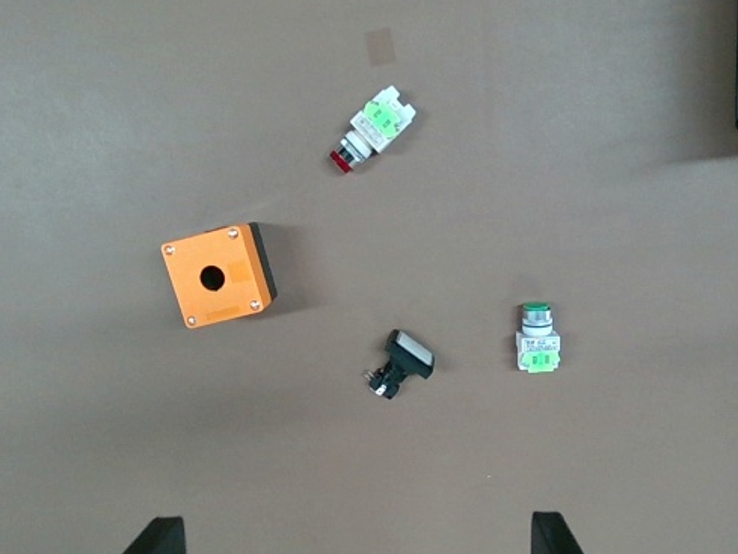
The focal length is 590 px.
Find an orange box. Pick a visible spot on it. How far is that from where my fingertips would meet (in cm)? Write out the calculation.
Where the fingertips would meet: at (363, 526), depth ≈ 16.4 cm
Orange box: at (219, 269), depth ≈ 51.1 cm
Ahead = object depth - fingertip depth = 51.1 - 16.4 = 34.7 cm
Right of the fingertips ≈ -14.7 cm
Down from the fingertips ≈ -9.4 cm
Distance = √(ahead² + right² + down²) = √(34.7² + (-14.7)² + (-9.4)²) = 38.8 cm
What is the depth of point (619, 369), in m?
0.589
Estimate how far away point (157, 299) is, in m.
0.574
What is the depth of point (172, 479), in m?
0.614
